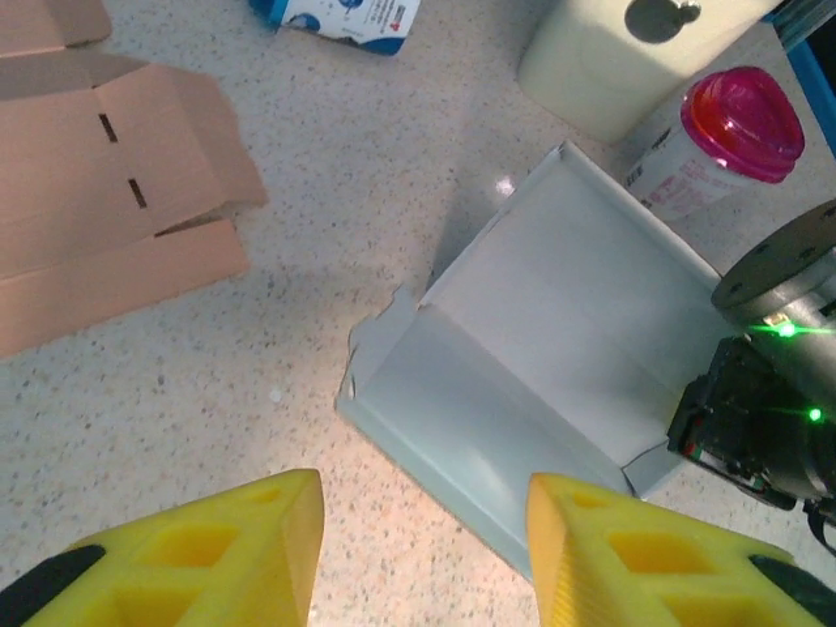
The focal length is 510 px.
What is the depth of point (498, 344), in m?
0.342
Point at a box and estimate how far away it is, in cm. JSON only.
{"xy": [120, 146], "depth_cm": 30.5}
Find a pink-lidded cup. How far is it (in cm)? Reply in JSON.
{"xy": [736, 137], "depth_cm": 35.8}
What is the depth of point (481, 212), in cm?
39.7
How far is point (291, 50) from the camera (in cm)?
39.2
